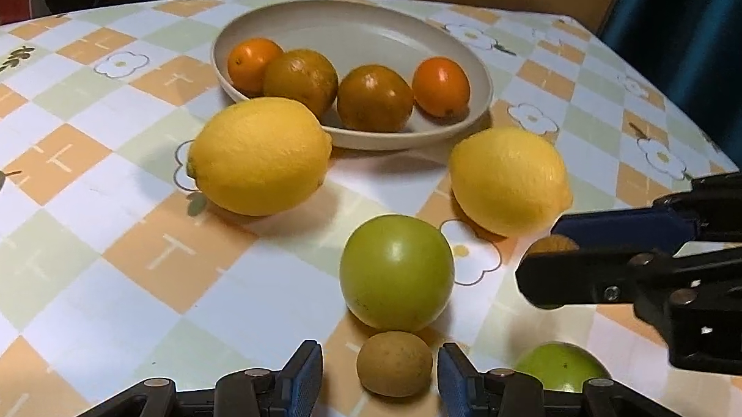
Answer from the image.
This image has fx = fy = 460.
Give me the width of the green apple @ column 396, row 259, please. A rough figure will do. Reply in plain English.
Width-wise, the green apple @ column 396, row 259 comes in at 5cm.
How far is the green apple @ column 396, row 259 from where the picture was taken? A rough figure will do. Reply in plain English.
The camera sees the green apple @ column 396, row 259 at a depth of 17cm.
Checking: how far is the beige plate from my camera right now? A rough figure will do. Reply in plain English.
From the lens, the beige plate is about 35cm away.
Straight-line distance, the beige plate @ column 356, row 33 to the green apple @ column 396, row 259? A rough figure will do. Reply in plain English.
The vector from the beige plate @ column 356, row 33 to the green apple @ column 396, row 259 has a length of 26cm.
